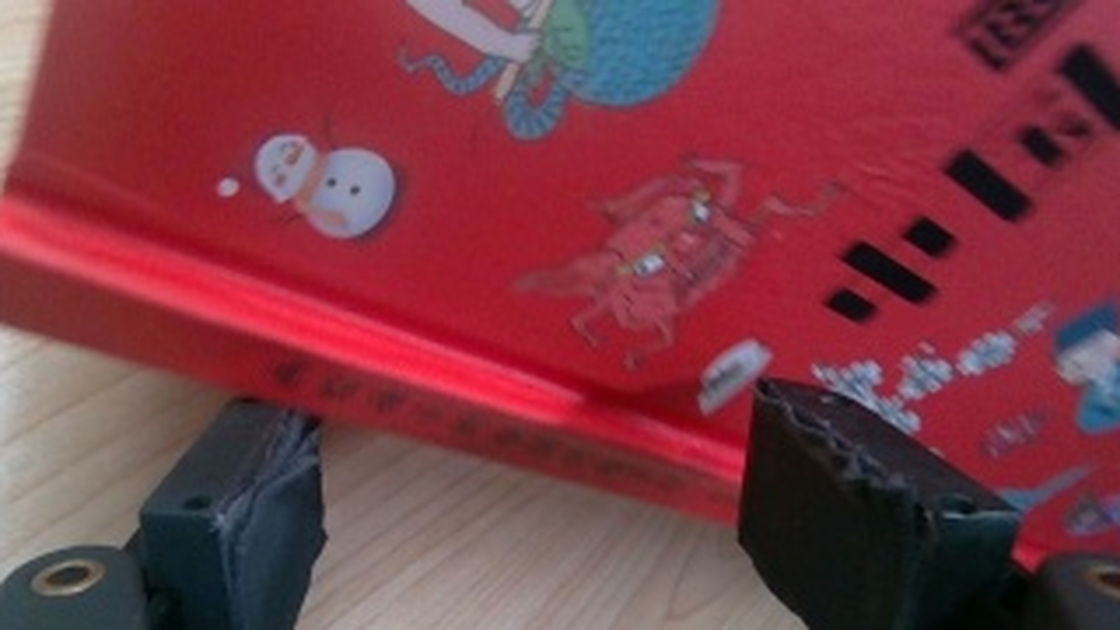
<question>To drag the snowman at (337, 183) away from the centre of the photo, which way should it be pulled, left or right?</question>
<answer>Left.</answer>
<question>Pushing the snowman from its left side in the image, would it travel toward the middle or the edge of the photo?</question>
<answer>The middle.</answer>
